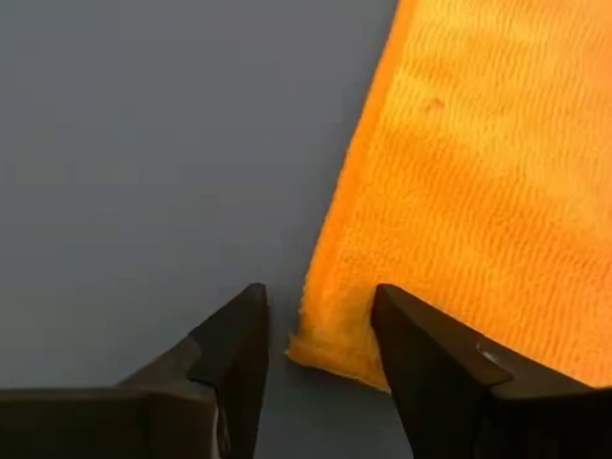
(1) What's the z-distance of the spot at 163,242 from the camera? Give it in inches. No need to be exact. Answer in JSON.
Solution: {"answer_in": 4}
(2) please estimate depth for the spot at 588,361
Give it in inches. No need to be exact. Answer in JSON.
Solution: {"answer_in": 4}
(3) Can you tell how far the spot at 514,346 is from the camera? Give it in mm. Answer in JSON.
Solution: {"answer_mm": 112}
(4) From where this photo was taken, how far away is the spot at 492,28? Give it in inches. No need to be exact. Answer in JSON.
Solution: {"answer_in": 5}
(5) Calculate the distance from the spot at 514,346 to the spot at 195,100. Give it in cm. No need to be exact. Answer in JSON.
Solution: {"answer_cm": 11}
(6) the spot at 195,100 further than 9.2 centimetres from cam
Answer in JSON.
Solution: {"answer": true}
